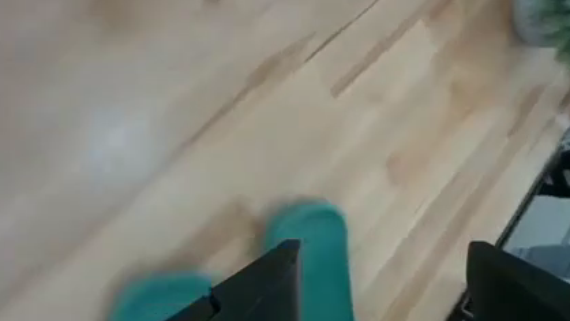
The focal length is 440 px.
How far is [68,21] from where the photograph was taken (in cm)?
29.9

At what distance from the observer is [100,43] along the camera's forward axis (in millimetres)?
309

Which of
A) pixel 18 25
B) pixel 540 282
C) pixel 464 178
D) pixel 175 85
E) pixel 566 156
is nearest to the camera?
pixel 540 282

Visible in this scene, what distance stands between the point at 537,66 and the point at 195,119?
504mm

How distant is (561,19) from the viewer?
0.48 meters

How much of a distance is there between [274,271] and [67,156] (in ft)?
0.85

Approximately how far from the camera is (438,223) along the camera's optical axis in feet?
1.65

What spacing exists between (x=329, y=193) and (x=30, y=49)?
0.820ft

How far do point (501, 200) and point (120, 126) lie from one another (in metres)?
0.48

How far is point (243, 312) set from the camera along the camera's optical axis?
6.8 cm

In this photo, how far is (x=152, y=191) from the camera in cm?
33.2

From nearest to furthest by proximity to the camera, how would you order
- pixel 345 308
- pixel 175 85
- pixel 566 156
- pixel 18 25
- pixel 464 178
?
pixel 18 25 → pixel 175 85 → pixel 345 308 → pixel 464 178 → pixel 566 156

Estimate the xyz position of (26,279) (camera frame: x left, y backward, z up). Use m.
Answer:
(0.160, -0.296, -0.075)

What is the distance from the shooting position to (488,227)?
55.8cm

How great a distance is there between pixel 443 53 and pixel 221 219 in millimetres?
310

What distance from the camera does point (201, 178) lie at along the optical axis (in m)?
0.35

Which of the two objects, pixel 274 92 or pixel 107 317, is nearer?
pixel 107 317

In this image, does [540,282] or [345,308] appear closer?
[540,282]

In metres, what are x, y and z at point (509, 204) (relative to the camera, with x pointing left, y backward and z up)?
(-0.314, -0.580, -0.061)

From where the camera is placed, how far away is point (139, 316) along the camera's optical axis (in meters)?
0.31

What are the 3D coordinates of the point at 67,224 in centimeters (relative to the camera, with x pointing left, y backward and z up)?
(14.0, -30.5, -4.2)

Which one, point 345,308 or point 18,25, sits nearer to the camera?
point 18,25

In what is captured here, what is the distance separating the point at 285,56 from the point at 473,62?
0.27 metres
